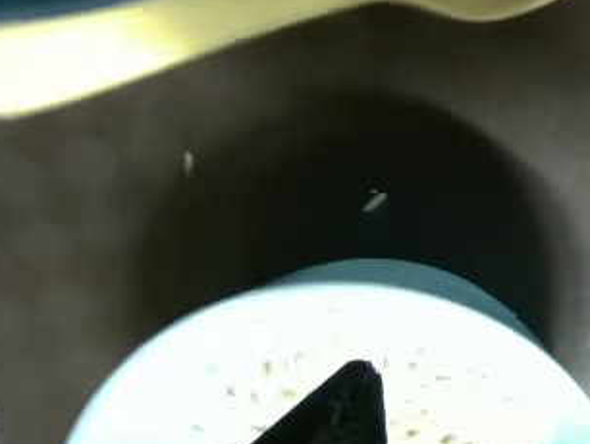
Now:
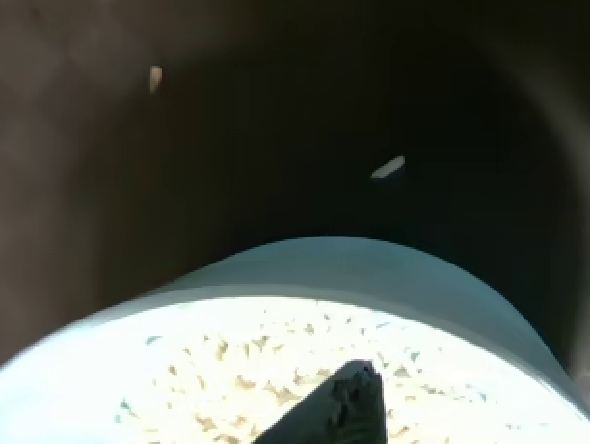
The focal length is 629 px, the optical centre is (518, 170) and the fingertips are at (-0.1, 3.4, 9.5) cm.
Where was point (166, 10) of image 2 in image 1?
[191, 109]
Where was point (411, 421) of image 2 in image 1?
[426, 405]
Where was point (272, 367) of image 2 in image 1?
[307, 377]
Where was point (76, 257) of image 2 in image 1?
[142, 310]
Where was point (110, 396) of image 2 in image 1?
[183, 420]
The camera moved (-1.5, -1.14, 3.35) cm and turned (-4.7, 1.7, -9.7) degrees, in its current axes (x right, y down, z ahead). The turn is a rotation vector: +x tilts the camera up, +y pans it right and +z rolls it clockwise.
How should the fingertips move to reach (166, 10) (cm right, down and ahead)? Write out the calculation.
Match in image 1: (191, 109)
Lens distortion: small
Without the rotation = (191, 109) rotated by (4.7, -1.7, 9.7) degrees = (182, -3)
Shift in x = 182 - 166 = 16 px
Pixels from centre = 182 - 518 = -336 px
Depth = (focal length · move right - pixels from centre · move ahead) / shift = (629 · (-1.5) - (-336) · 3.35) / 16 = (-943.5 - (-1125.6)) / 16 = 182.1 / 16 = 11.4 cm
Right of the camera = (x - centre x) · depth / focal length = (166 - 518) · 11.4 / 629 = -6.4 cm
Down from the camera = (y - centre y) · depth / focal length = (10 - 170) · 11.4 / 629 = -2.9 cm
Offset = (right, down, depth) - fingertips = (-6.4, -2.9, 11.4) - (-0.1, 3.4, 9.5) = (-6.3, -6.3, 1.9) cm
If I closed now, would that point be between the fingertips? no
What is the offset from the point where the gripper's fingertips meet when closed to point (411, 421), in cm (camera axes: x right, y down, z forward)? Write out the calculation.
Match in image 1: (426, 405)
Lens distortion: small
Without the rotation = (426, 405) rotated by (4.7, -1.7, 9.7) degrees = (376, 329)
Shift in y = 329 - 421 = -92 px
Pixels from centre = 329 - 170 = 159 px
Depth = (focal length · move down - pixels from centre · move ahead) / shift = (629 · (-1.14) - 159 · 3.35) / (-92) = (-717.06 - 532.65) / (-92) = -1249.71 / (-92) = 13.6 cm
Right of the camera = (x - centre x) · depth / focal length = (411 - 518) · 13.6 / 629 = -2.3 cm
Down from the camera = (y - centre y) · depth / focal length = (421 - 170) · 13.6 / 629 = 5.4 cm
Offset = (right, down, depth) - fingertips = (-2.3, 5.4, 13.6) - (-0.1, 3.4, 9.5) = (-2.2, 2.0, 4.1) cm
If I closed now, would that point be between the fingertips? no
